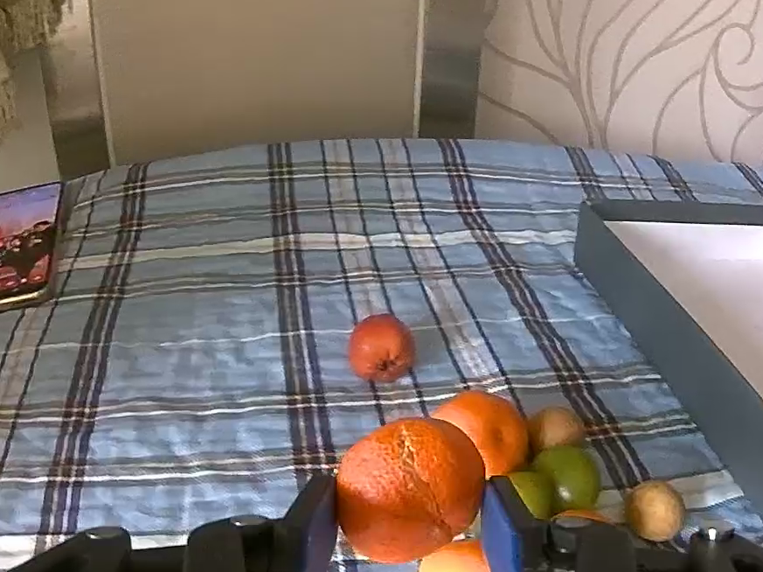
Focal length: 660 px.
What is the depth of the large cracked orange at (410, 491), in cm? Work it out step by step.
Actual size ≈ 3.1 cm
Edges: (379, 429), (438, 547)
Apparent size = √((438 - 379)² + (547 - 429)²) = 132 px
Depth = focal length · actual size / apparent size = 660 · 3.1 / 132 = 15.5 cm
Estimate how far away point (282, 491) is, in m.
0.25
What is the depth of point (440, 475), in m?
0.14
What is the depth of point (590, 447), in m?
0.27
